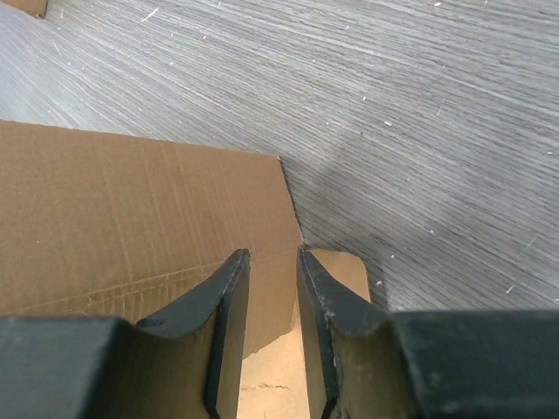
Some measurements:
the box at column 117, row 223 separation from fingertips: 6.2 centimetres
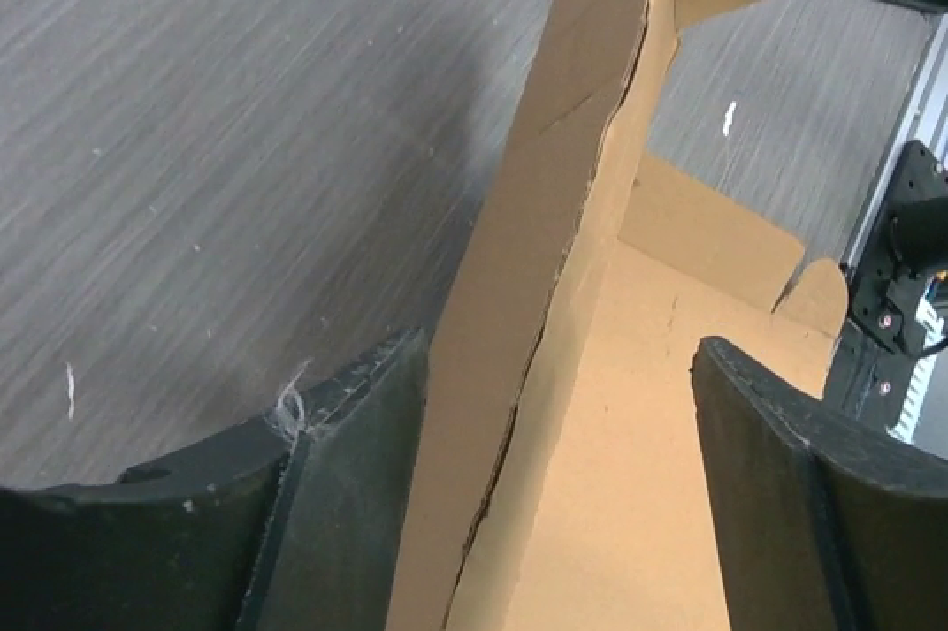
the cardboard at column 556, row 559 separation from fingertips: 30.3 centimetres
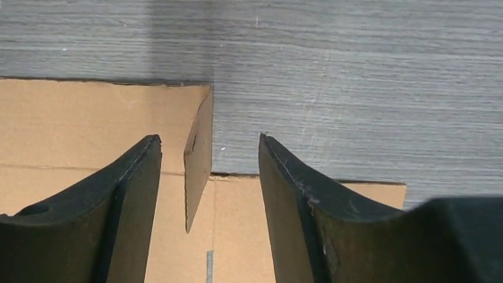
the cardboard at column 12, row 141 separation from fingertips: 14.5 centimetres
